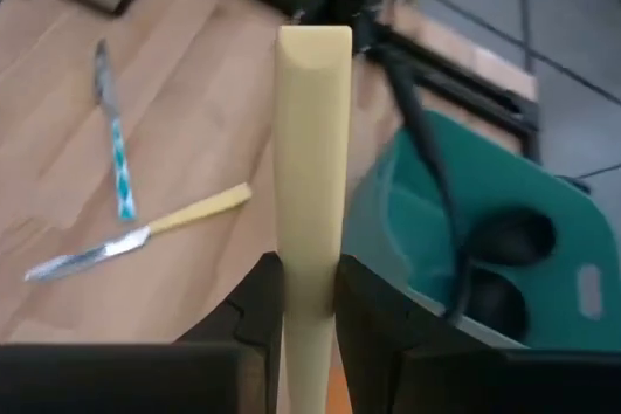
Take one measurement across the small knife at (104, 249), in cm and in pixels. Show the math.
True span ≈ 21.7 cm
Edge pixels: (26, 280), (250, 192)
Apparent span = √((250 - 26)² + (280 - 192)²) = 241 px
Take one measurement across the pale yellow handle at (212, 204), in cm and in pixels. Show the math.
True span ≈ 10.8 cm
Edge pixels: (150, 231), (249, 190)
Apparent span = √((249 - 150)² + (231 - 190)²) = 107 px
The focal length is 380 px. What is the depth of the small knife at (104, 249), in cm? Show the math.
Depth = focal length · true span / apparent span = 380 · 21.7 / 241 = 34.2 cm
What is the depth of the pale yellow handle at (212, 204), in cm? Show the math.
Depth = focal length · true span / apparent span = 380 · 10.8 / 107 = 38.4 cm
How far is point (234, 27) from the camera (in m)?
0.515
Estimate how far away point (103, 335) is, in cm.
31.8
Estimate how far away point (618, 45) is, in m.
2.995
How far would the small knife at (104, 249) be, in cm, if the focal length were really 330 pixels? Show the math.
Depth = focal length · true span / apparent span = 330 · 21.7 / 241 = 29.7 cm
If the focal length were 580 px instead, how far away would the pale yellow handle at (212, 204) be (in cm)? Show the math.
Depth = focal length · true span / apparent span = 580 · 10.8 / 107 = 58.5 cm
